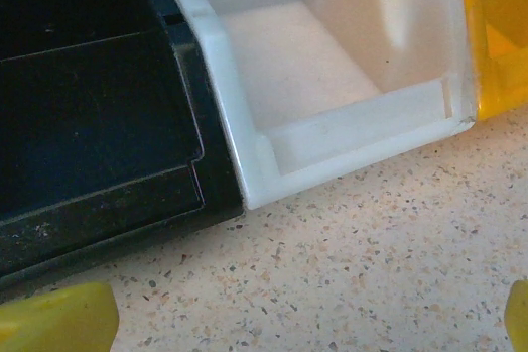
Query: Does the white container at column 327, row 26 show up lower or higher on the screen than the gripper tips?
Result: In the camera image, the white container at column 327, row 26 appears higher than the gripper tips.
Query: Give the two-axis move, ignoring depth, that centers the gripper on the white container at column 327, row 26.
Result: That's 1 centimetre right and 3 centimetres up.
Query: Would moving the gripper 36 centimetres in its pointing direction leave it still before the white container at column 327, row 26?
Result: no
